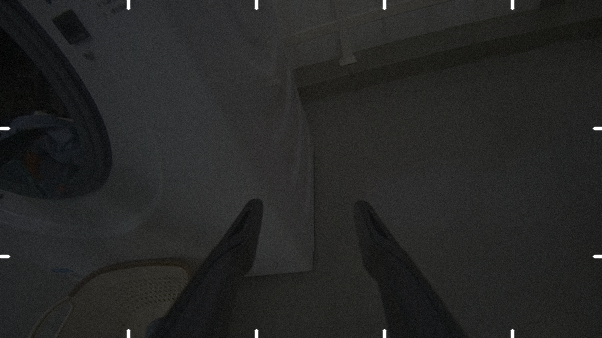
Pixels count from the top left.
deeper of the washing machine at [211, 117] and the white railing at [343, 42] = white railing
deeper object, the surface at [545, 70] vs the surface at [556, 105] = surface at [545, 70]
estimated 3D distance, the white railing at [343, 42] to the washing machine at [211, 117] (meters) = 0.899
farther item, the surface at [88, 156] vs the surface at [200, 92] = surface at [88, 156]
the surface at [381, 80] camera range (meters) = 0.926
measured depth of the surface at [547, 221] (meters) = 0.383
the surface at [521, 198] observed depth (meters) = 0.428
